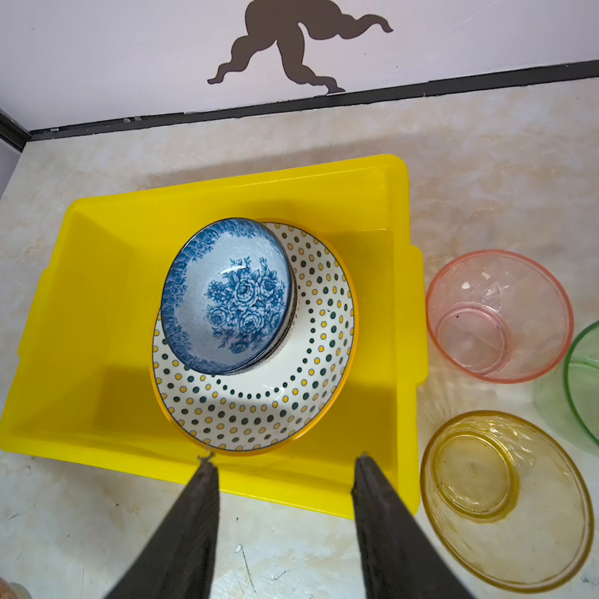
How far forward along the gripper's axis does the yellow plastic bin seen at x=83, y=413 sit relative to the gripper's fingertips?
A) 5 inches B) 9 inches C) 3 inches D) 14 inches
B
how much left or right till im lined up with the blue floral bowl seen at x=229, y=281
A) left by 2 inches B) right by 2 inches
A
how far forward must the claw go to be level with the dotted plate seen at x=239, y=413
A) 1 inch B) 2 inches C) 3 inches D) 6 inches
D
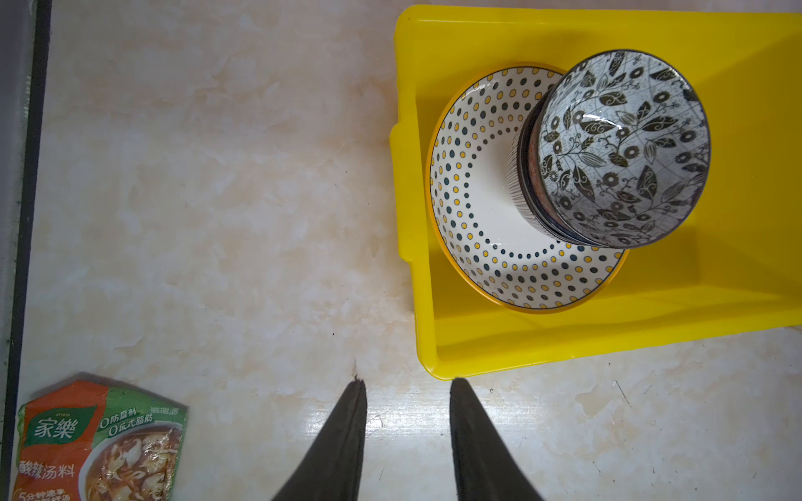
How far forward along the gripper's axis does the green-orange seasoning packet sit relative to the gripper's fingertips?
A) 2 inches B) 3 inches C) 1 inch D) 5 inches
B
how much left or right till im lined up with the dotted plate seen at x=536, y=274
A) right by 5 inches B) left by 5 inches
A
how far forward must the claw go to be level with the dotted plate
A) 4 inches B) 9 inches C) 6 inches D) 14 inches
C
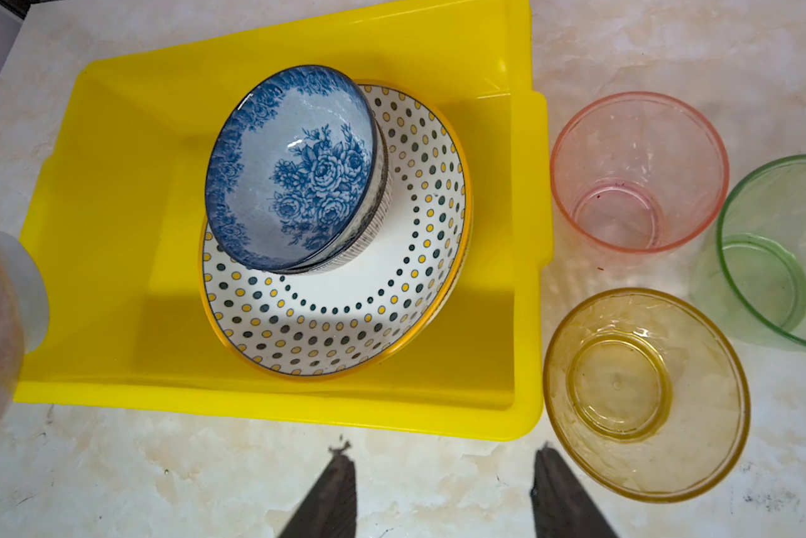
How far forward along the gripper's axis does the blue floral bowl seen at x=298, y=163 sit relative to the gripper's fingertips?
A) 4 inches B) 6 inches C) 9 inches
C
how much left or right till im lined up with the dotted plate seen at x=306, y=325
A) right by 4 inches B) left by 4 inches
B
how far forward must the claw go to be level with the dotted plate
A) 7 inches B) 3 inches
A
